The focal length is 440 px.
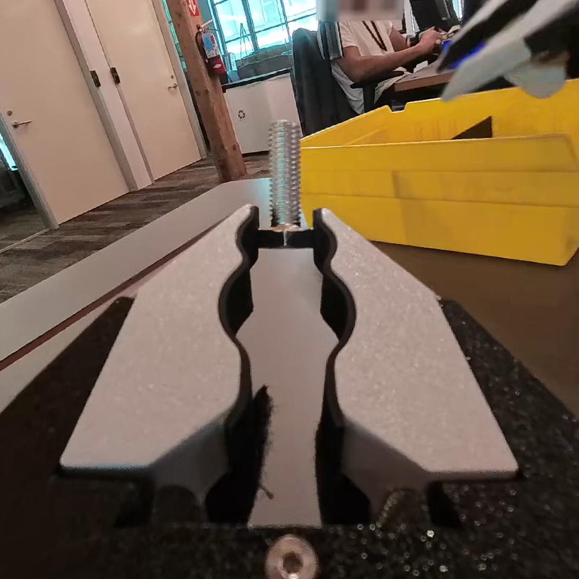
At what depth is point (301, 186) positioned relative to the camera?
0.474 metres

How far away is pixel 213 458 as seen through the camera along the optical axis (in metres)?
0.072

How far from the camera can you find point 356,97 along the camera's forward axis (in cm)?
204.3

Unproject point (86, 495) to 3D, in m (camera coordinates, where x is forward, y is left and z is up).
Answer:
(0.062, 0.027, -0.027)

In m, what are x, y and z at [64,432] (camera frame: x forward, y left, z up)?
(0.069, 0.034, -0.021)

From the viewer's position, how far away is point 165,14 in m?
4.697

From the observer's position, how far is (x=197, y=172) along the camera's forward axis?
473.4 cm

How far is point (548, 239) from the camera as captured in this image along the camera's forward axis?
1.080 feet

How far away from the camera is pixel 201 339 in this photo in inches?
3.36

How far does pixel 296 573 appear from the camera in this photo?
0.182 ft

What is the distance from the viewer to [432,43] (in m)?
1.886

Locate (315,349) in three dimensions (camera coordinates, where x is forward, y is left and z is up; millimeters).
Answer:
(320, -18, -41)
